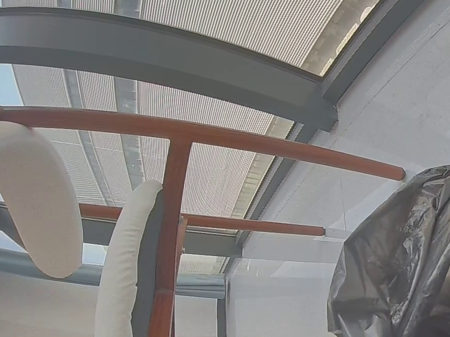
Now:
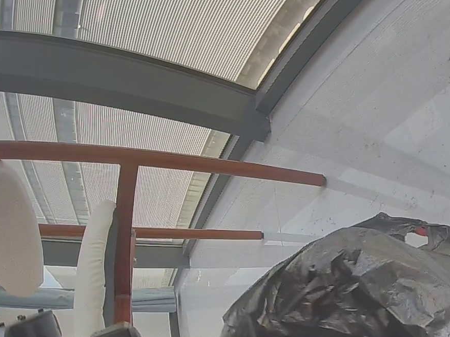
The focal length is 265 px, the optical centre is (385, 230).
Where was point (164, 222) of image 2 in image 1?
[218, 211]
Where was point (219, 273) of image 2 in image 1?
[273, 264]
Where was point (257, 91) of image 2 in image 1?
[323, 79]
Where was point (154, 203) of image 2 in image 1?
[209, 191]
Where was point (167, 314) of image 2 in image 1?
[215, 300]
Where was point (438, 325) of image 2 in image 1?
moved
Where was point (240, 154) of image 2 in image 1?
[305, 141]
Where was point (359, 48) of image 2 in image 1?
[445, 29]
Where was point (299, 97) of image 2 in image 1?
[372, 83]
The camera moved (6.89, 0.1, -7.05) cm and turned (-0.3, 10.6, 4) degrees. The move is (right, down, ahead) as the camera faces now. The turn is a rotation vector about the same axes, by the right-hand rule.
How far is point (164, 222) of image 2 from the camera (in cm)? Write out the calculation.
Match in image 1: (218, 211)
Lens distortion: too large to triangulate
Depth by eye ≈ 120.1 cm
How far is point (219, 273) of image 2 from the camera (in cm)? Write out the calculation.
Match in image 1: (273, 264)
Lens distortion: too large to triangulate
Depth by eye ≈ 104.4 cm
